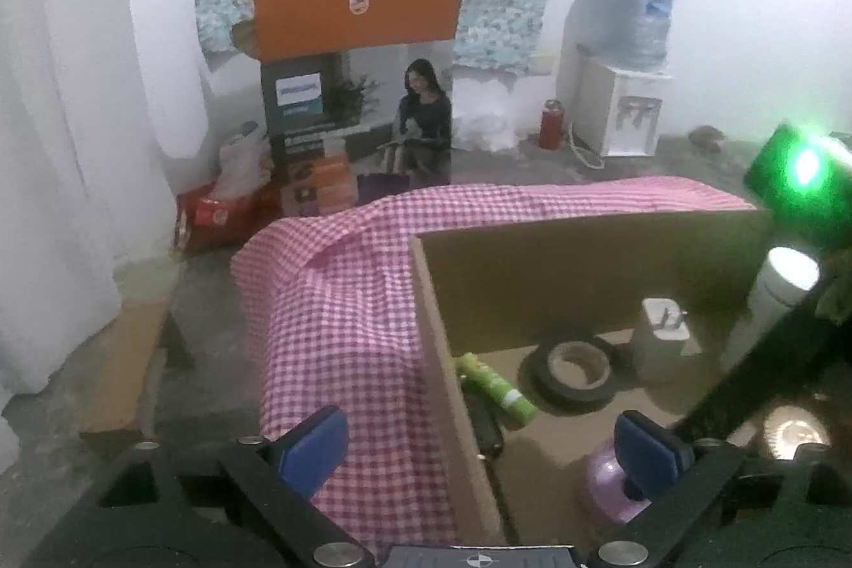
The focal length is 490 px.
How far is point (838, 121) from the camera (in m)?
2.115
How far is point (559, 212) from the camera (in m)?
0.487
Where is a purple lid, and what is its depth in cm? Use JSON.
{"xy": [601, 488], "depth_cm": 25.9}
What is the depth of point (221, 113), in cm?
145.4
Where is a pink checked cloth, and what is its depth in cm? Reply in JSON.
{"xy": [344, 329], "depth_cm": 36.1}
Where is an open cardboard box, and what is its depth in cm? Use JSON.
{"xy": [446, 368], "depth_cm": 20.8}
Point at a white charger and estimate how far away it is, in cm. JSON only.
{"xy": [663, 339], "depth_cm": 32.1}
